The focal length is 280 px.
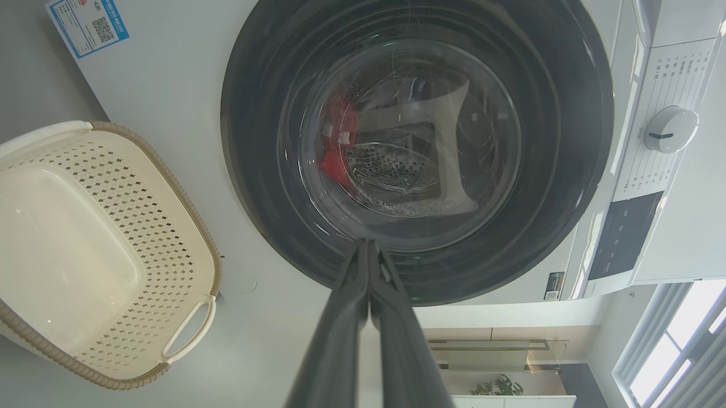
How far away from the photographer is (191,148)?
40.0 cm

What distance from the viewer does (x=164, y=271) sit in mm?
416

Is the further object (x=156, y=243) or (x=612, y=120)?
(x=156, y=243)

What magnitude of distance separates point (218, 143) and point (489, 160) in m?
0.38

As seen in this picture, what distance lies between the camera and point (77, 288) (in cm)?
34.8

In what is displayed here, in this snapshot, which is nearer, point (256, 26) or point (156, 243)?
point (256, 26)

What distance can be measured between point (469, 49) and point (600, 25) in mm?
120

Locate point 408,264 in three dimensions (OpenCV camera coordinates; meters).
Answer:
(0.070, 0.103, 0.424)

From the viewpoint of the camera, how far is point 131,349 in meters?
0.33

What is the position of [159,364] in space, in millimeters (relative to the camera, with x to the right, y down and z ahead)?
(-235, 195, 312)

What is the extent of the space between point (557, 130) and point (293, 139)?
318 millimetres

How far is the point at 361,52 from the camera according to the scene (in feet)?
1.06

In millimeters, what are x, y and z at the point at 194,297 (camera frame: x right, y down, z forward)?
(-242, 146, 395)

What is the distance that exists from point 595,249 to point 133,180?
0.64m

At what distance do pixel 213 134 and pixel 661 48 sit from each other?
0.52 meters

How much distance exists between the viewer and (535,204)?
34.6 cm

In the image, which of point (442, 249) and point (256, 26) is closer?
point (256, 26)

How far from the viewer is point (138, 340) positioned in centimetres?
34.0

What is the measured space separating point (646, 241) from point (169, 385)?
30.94 inches

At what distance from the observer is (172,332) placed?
0.35 meters

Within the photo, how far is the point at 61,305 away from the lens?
1.073ft
